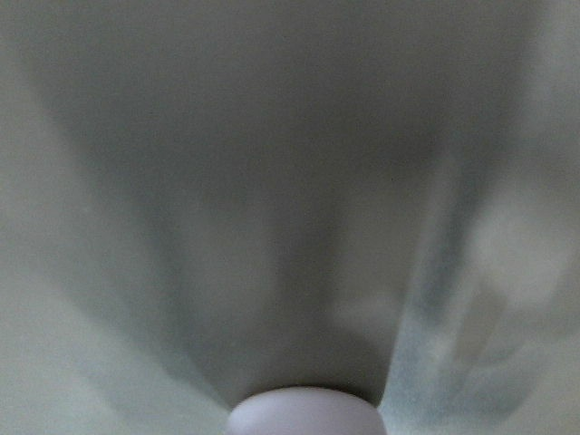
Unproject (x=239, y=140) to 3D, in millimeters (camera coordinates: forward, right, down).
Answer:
(74, -9, -14)

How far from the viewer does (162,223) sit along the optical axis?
0.293 ft

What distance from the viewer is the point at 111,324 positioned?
11.9 cm

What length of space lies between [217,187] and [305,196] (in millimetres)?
18

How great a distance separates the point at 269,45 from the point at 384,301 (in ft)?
0.232

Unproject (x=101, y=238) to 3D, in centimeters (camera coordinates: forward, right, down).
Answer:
(9.3, -4.2, 0.5)

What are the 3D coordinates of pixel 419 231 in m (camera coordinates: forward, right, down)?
(0.090, 0.027, 0.003)

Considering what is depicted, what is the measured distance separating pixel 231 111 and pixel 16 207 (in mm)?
51

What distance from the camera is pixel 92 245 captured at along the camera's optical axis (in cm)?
9.5

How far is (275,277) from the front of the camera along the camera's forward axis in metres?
0.102

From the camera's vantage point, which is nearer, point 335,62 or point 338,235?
point 335,62

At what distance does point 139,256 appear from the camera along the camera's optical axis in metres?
0.098

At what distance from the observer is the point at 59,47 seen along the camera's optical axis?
6.4 cm

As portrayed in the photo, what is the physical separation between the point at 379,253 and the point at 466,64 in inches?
1.74

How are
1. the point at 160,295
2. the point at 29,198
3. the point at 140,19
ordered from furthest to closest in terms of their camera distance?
the point at 160,295
the point at 29,198
the point at 140,19

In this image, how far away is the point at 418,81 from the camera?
0.219 feet

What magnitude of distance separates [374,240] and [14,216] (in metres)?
0.076

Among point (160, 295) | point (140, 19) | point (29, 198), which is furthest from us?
point (160, 295)

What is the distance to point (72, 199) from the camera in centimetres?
8.5

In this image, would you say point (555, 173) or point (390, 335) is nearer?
point (555, 173)

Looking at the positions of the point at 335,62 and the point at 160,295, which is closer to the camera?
the point at 335,62

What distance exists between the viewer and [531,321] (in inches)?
4.48

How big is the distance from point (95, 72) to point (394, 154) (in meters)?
0.052
